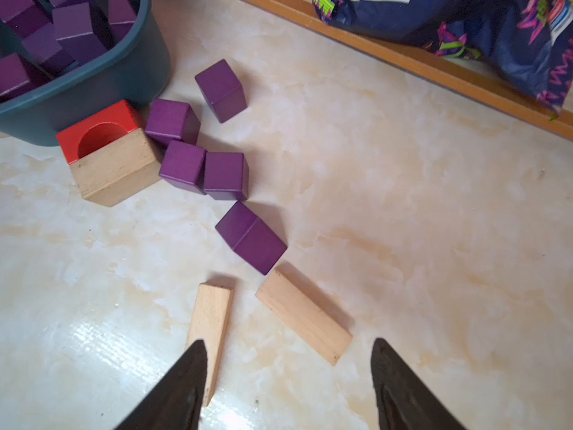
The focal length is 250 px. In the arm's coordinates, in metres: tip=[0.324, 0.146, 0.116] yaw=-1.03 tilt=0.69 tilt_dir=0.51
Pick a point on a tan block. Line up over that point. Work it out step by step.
Tan block: at (304, 316)
Where the gripper would land: (284, 315)
Gap right in the picture ≈ 0.015 m
Gap up in the picture ≈ -0.001 m
Picture right, in the arm's axes = (cos(yaw), sin(yaw)) = (cos(-1.03), sin(-1.03)) = (0.515, -0.857)
Picture up, in the arm's axes = (-sin(yaw), cos(yaw)) = (0.857, 0.515)
Move = gap right · picture right + gap up · picture up = 0.015 · (0.515, -0.857) + (-0.001) · (0.857, 0.515) = (0.007, -0.013) m
Goal = tip + move = (0.324, 0.146) + (0.007, -0.013) = (0.331, 0.133) m
Distance to move = √(0.007² + (-0.013)²) = 0.015 m
Already lined up (within 0.02 m)? 0.015 < 0.02, so yes
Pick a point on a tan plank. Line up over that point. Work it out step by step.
Tan plank: at (208, 325)
Where the gripper would land: (284, 315)
Gap right in the picture ≈ -0.057 m
Gap up in the picture ≈ -0.007 m
Picture right, in the arm's axes = (cos(yaw), sin(yaw)) = (cos(-1.03), sin(-1.03)) = (0.515, -0.857)
Picture up, in the arm's axes = (-sin(yaw), cos(yaw)) = (0.857, 0.515)
Move = gap right · picture right + gap up · picture up = -0.057 · (0.515, -0.857) + (-0.007) · (0.857, 0.515) = (-0.035, 0.045) m
Goal = tip + move = (0.324, 0.146) + (-0.035, 0.045) = (0.289, 0.191) m
Distance to move = √((-0.035)² + 0.045²) = 0.057 m
Already lined up (within 0.02 m)? 0.057 ≥ 0.02, so no
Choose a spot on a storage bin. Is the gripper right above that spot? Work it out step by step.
Storage bin: at (114, 80)
Where the gripper would land: (284, 315)
Gap right in the picture ≈ -0.126 m
Gap up in the picture ≈ 0.155 m
Picture right, in the arm's axes = (cos(yaw), sin(yaw)) = (cos(-1.03), sin(-1.03)) = (0.515, -0.857)
Picture up, in the arm's axes = (-sin(yaw), cos(yaw)) = (0.857, 0.515)
Move = gap right · picture right + gap up · picture up = -0.126 · (0.515, -0.857) + 0.155 · (0.857, 0.515) = (0.068, 0.188) m
Goal = tip + move = (0.324, 0.146) + (0.068, 0.188) = (0.392, 0.334) m
Distance to move = √(0.068² + 0.188²) = 0.200 m
Lined up (within 0.02 m)? 0.200 ≥ 0.02, so no
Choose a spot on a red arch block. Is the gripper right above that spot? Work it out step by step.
Red arch block: at (99, 130)
Where the gripper would land: (284, 315)
Gap right in the picture ≈ -0.150 m
Gap up in the picture ≈ 0.131 m
Picture right, in the arm's axes = (cos(yaw), sin(yaw)) = (cos(-1.03), sin(-1.03)) = (0.515, -0.857)
Picture up, in the arm's axes = (-sin(yaw), cos(yaw)) = (0.857, 0.515)
Move = gap right · picture right + gap up · picture up = -0.150 · (0.515, -0.857) + 0.131 · (0.857, 0.515) = (0.035, 0.196) m
Goal = tip + move = (0.324, 0.146) + (0.035, 0.196) = (0.359, 0.342) m
Distance to move = √(0.035² + 0.196²) = 0.199 m
Lined up (within 0.02 m)? 0.199 ≥ 0.02, so no
